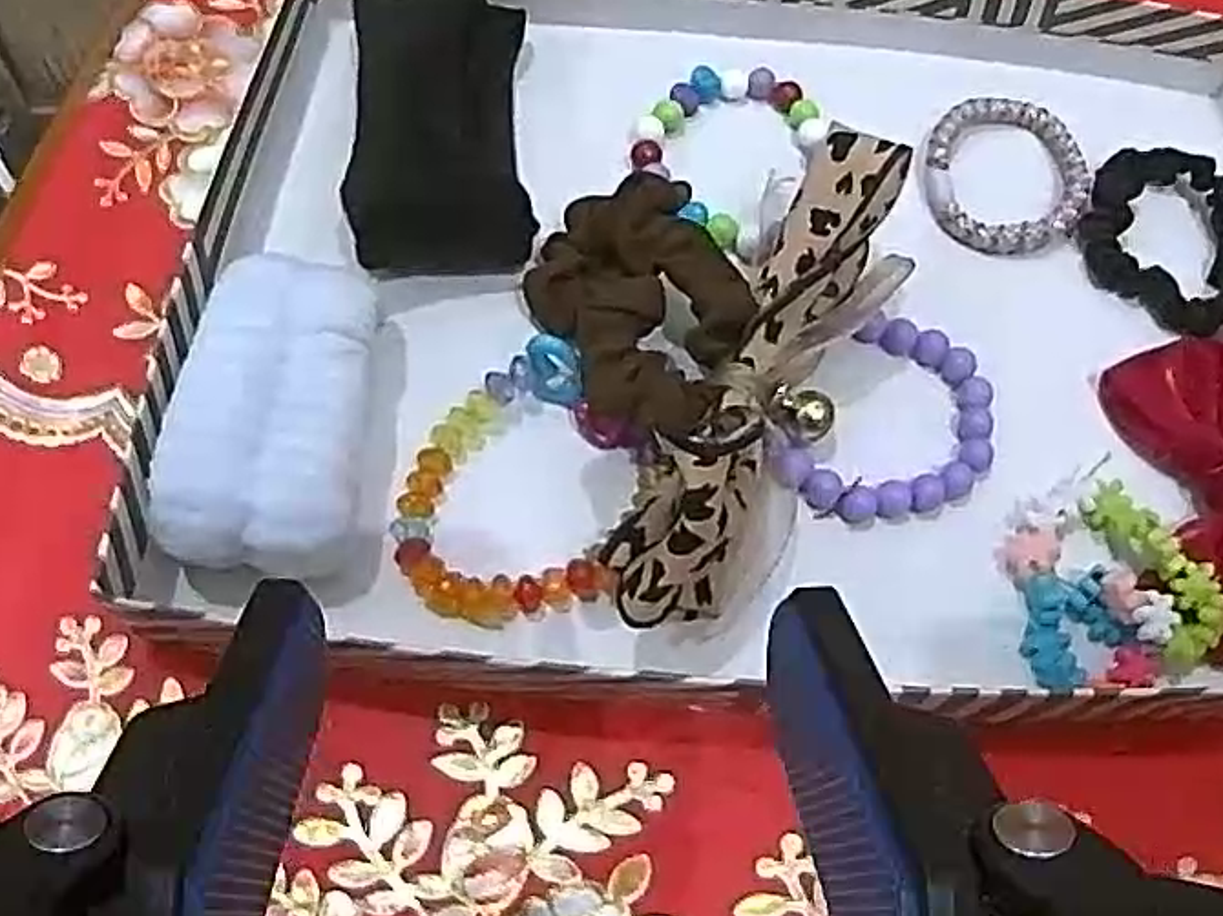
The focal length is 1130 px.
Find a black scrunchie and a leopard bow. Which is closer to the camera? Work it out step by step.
Black scrunchie: pixel (1127, 172), depth ≈ 31.8 cm
Leopard bow: pixel (692, 519), depth ≈ 24.9 cm
Depths: 24.9 < 31.8
Answer: leopard bow
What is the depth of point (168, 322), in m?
0.275
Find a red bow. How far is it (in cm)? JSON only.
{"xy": [1218, 411], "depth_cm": 26.7}
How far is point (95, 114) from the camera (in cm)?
34.6
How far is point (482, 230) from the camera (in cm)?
30.3
